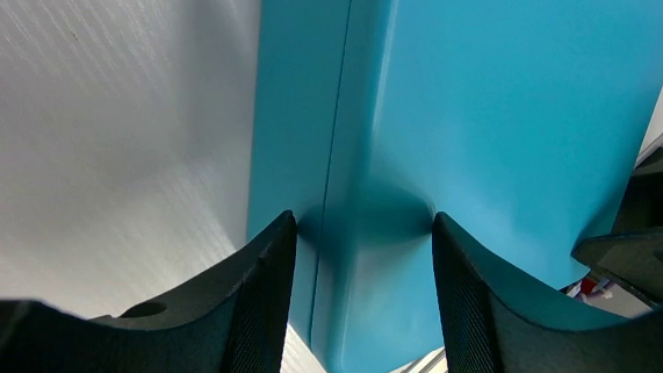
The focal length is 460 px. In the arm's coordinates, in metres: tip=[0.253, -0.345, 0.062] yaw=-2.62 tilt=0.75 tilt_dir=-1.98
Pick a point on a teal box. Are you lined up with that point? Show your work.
Teal box: at (468, 42)
Going straight down, the gripper lands at: (362, 223)
Offset right in the picture ≈ 0.029 m
Offset up in the picture ≈ 0.056 m
Picture right, in the arm's axes = (cos(yaw), sin(yaw)) = (cos(-2.62), sin(-2.62)) = (-0.867, -0.498)
Picture up, in the arm's axes = (-sin(yaw), cos(yaw)) = (0.498, -0.867)
Move = offset right * picture right + offset up * picture up = 0.029 * (-0.867, -0.498) + 0.056 * (0.498, -0.867) = (0.003, -0.063) m
Target = tip + move = (0.253, -0.345) + (0.003, -0.063) = (0.256, -0.408) m
Distance to move = sqrt(0.003^2 + (-0.063)^2) = 0.063 m
Lined up (within 0.02 m)? 0.063 >= 0.02, so no
